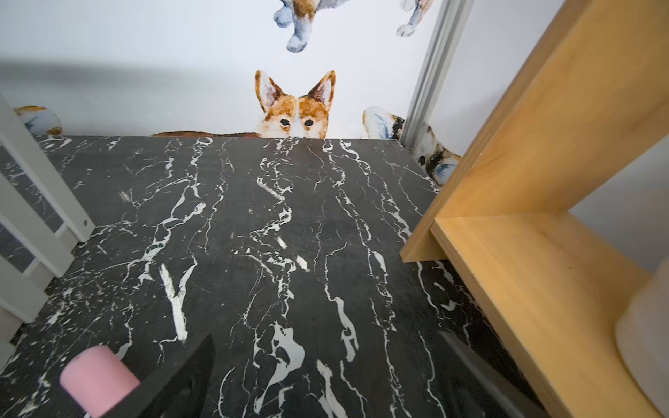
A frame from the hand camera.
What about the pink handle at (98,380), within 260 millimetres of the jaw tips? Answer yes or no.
yes
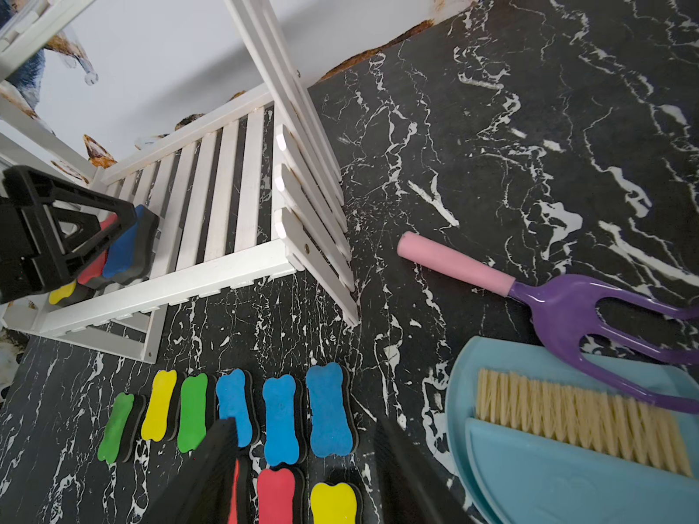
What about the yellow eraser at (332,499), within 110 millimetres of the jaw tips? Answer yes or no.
no
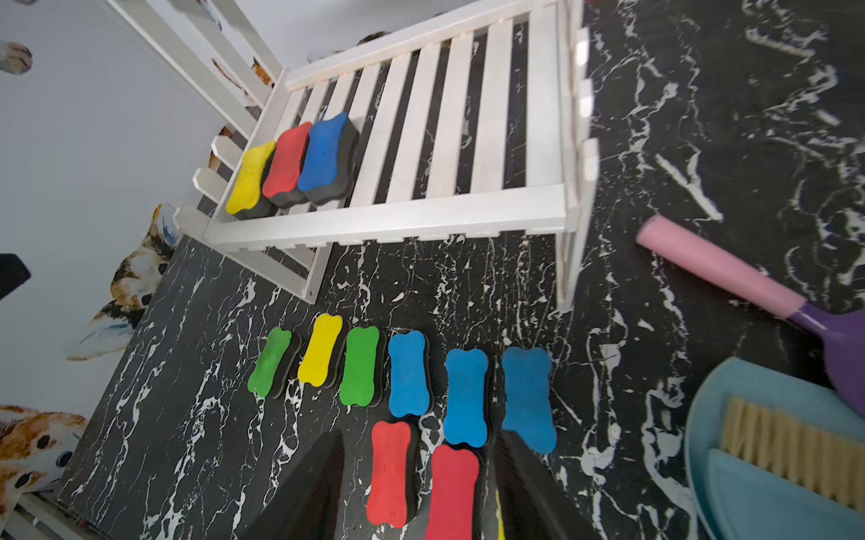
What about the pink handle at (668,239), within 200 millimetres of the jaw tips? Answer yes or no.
no
